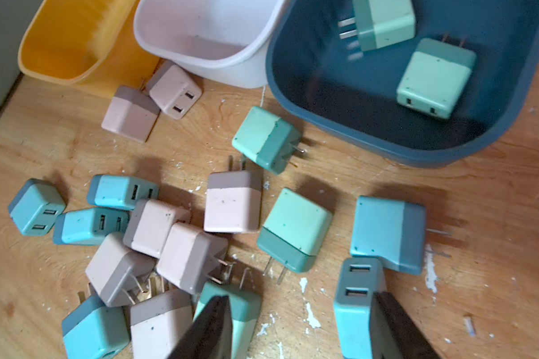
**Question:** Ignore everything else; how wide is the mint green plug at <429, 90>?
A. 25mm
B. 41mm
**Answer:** B.

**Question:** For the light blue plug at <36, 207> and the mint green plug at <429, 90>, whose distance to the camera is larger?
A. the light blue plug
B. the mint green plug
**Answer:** A.

